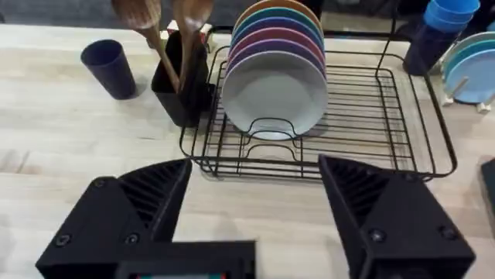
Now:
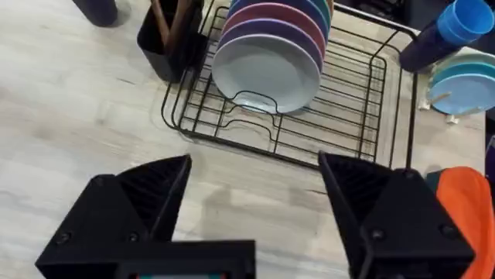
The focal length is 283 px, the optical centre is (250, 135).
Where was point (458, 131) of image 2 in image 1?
[493, 117]
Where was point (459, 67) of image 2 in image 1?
[464, 51]
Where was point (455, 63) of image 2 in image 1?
[460, 50]
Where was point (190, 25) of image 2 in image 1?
[197, 72]
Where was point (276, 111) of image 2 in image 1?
[294, 134]
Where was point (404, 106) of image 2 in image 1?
[425, 106]
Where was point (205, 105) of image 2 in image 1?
[223, 142]
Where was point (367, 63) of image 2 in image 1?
[373, 76]
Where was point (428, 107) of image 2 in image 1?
[451, 100]
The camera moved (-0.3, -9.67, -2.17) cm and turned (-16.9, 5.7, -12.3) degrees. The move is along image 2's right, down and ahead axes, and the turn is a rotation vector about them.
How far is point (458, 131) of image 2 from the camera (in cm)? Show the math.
Match in image 1: (493, 117)
Lens distortion: small
With the camera's turn undone = (493, 117) rotated by (16.9, -5.7, 12.3) degrees = (462, 83)
Shift in y = 83 - 131 = -48 px
Pixels from centre = 83 - 135 = -52 px
Depth = (focal length * move down - pixels from centre * move ahead) / shift = (283 * (-9.67) - (-52) * (-2.17)) / (-48) = (-2736.61 - 112.84) / (-48) = -2849.45 / (-48) = 59.4 cm
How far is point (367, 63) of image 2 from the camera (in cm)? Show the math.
Match in image 1: (373, 76)
Lens distortion: small
With the camera's turn undone = (373, 76) rotated by (16.9, -5.7, 12.3) degrees = (370, 13)
Shift in y = 13 - 63 = -50 px
Pixels from centre = 13 - 135 = -122 px
Depth = (focal length * move down - pixels from centre * move ahead) / shift = (283 * (-9.67) - (-122) * (-2.17)) / (-50) = (-2736.61 - 264.74) / (-50) = -3001.35 / (-50) = 60.0 cm
